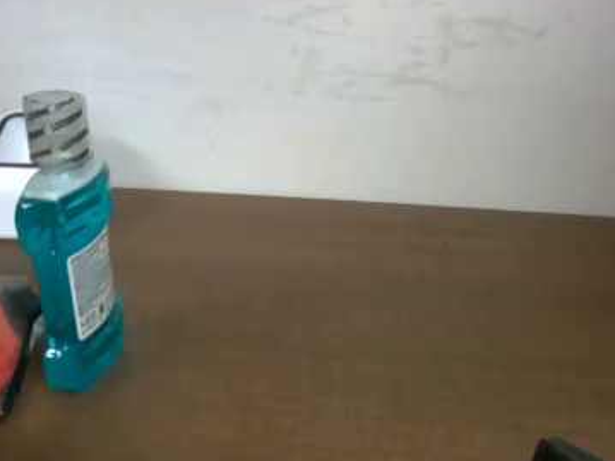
How far is the point at [453, 161] from me, looking through this camera in cm? Answer: 62.2
What depth does the camera see the point at [72, 203] at in cm? Answer: 28.2
Need depth of the point at [602, 168] from the camera. In cm, please. Answer: 62.9
110 centimetres — is the point at [538, 182] closer than that to the camera? Answer: yep
